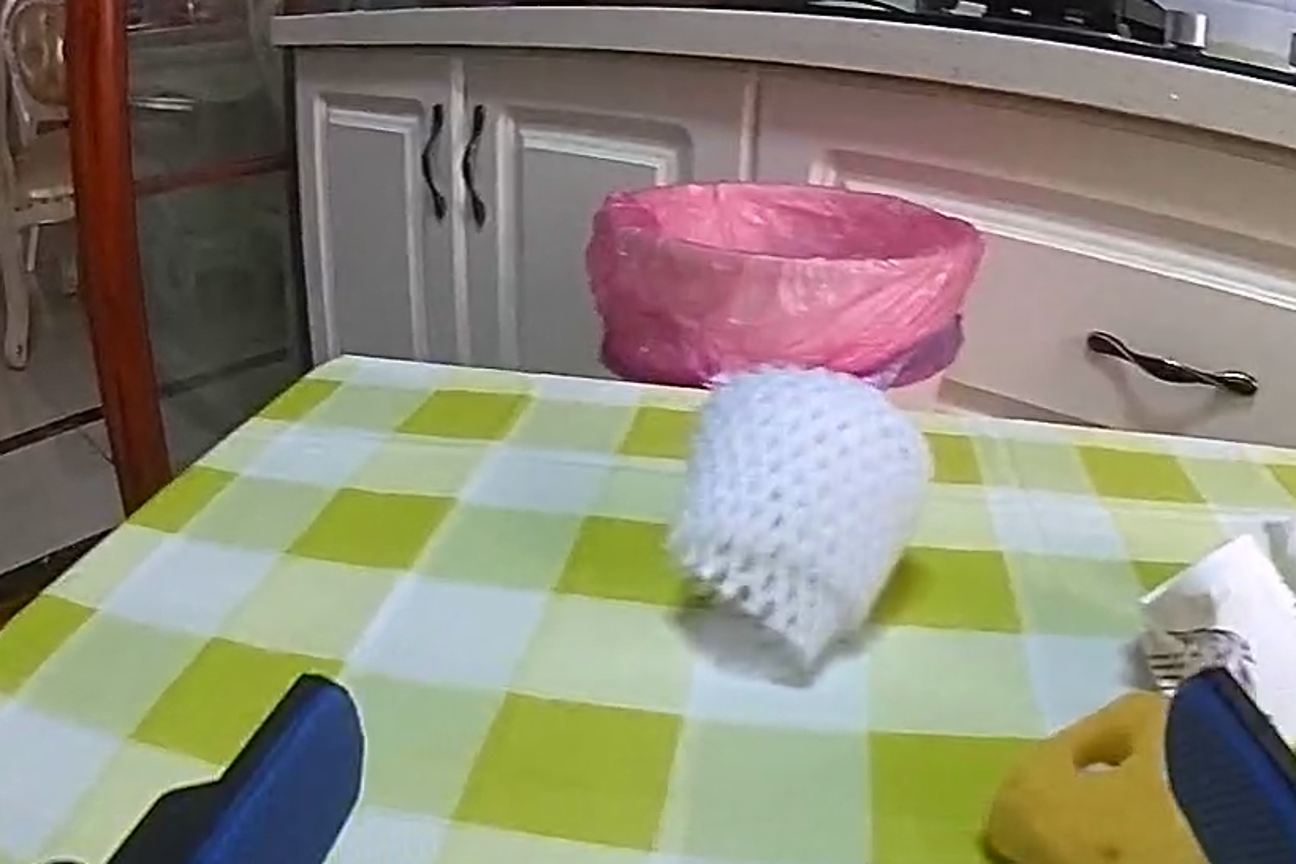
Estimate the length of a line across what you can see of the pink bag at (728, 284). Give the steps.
Actual size ~ 23.0 cm
Endpoints: (590, 283), (970, 286)
Size in the image = sqrt((970 - 590)**2 + (286 - 283)**2) = 380 px
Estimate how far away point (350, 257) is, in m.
1.200
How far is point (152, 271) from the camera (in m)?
1.229
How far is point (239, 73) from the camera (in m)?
1.268
